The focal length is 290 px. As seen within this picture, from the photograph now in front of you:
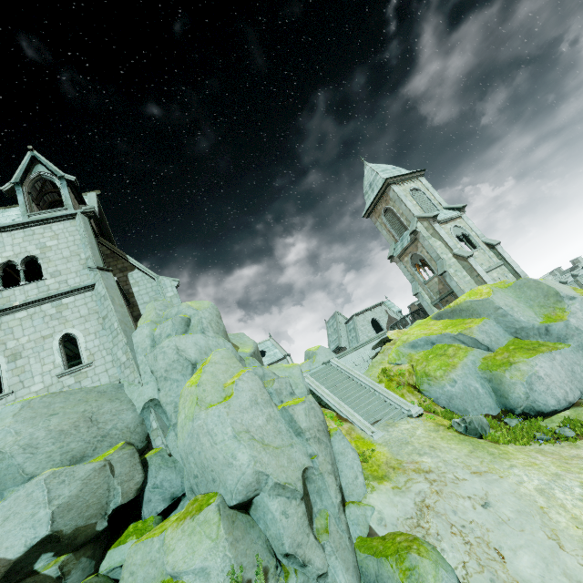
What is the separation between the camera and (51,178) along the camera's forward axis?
1911cm

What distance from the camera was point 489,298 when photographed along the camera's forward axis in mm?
18609

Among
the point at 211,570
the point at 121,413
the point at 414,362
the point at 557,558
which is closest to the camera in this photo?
the point at 211,570

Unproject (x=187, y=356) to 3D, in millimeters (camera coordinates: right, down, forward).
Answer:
(-4534, 2831, 12672)

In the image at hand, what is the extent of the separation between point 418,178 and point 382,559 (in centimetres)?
3266

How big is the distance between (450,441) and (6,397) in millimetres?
19509

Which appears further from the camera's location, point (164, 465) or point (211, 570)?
point (164, 465)

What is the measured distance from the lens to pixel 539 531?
840 centimetres

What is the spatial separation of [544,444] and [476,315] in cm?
856

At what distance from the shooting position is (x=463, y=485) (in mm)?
10320

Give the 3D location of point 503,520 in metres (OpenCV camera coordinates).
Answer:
(6.49, 7.02, 8.93)

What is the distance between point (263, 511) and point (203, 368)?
16.1 feet

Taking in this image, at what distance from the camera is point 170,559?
7.20 m

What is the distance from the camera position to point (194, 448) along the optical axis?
8.92 metres

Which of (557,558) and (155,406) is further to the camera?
(155,406)

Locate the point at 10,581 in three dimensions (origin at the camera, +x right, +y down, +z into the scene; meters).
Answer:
(-7.45, 7.69, 7.72)

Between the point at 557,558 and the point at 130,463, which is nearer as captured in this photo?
the point at 557,558

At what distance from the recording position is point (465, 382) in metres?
15.9

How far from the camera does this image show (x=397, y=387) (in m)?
17.6

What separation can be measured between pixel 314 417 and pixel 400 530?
4283 mm

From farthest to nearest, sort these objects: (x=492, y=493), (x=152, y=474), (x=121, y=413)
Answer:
(x=121, y=413), (x=152, y=474), (x=492, y=493)

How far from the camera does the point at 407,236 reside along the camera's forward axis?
97.3ft

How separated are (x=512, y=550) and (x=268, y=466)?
7256mm
